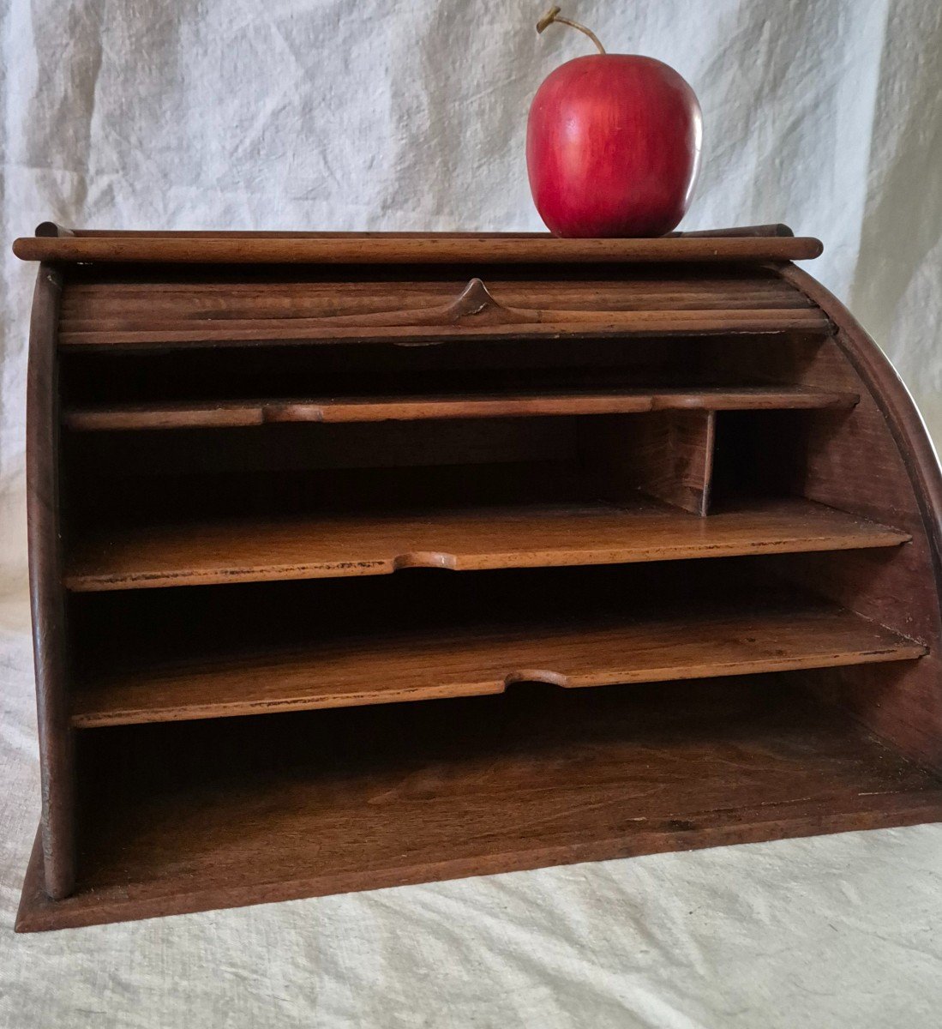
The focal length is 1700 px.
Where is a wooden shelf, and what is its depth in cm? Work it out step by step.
Location: (467, 657)
Endpoints: (78, 688), (917, 644)
Size in pixels = √((917 - 78)² + (688 - 644)²) = 840 px
Physical size ≈ 35.0 cm
Distance = focal length × physical size / size in pixels = 1700 × 35.0 / 840 = 70.8 cm
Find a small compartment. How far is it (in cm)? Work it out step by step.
Location: (767, 452)
Endpoints: (713, 477), (847, 416)
Size in pixels = √((847 - 713)² + (477 - 416)²) = 147 px
Physical size ≈ 6.9 cm
Distance = focal length × physical size / size in pixels = 1700 × 6.9 / 147 = 79.8 cm
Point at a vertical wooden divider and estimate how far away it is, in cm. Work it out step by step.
Location: (651, 456)
Endpoints: (580, 449), (711, 462)
Size in pixels = √((711 - 580)² + (462 - 449)²) = 132 px
Physical size ≈ 6.0 cm
Distance = focal length × physical size / size in pixels = 1700 × 6.0 / 132 = 77.3 cm
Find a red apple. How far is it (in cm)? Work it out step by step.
Location: (613, 145)
Endpoints: (592, 34), (621, 236)
Size in pixels = √((621 - 592)² + (236 - 34)²) = 204 px
Physical size ≈ 9.1 cm
Distance = focal length × physical size / size in pixels = 1700 × 9.1 / 204 = 75.8 cm
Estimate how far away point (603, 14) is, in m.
0.954
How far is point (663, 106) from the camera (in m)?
0.753
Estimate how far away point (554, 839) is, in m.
0.689
